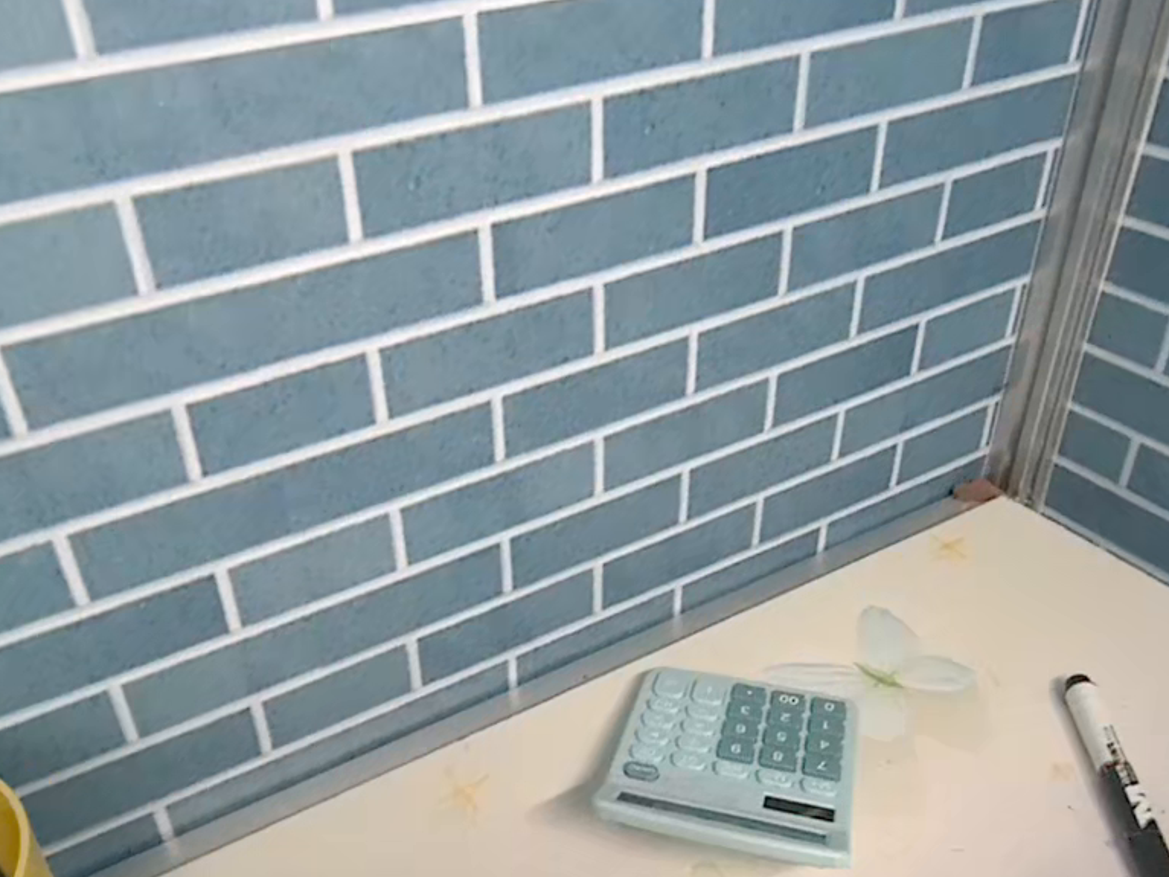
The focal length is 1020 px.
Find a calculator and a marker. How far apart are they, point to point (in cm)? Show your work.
Calculator: at (729, 760), depth ≈ 52.4 cm
Marker: at (1134, 816), depth ≈ 50.1 cm
Difference in the image plane ≈ 19.6 cm
Depth difference = 52.4 − 50.1 = 2.3 cm
Distance = √(difference in the image plane² + depth difference²) = √(19.6² + 2.3²) = 19.7 cm
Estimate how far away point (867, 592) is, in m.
0.658
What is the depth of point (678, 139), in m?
0.513
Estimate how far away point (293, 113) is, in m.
0.407
